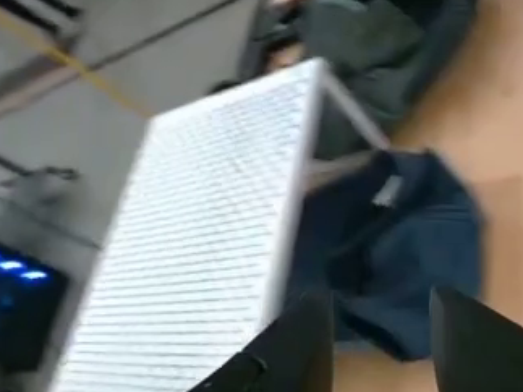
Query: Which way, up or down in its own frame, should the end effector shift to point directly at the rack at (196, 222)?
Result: Down.
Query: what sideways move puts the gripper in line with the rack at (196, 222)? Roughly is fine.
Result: Left 0.12 m.
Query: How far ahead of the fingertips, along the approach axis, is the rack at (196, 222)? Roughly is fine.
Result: 0.30 m.
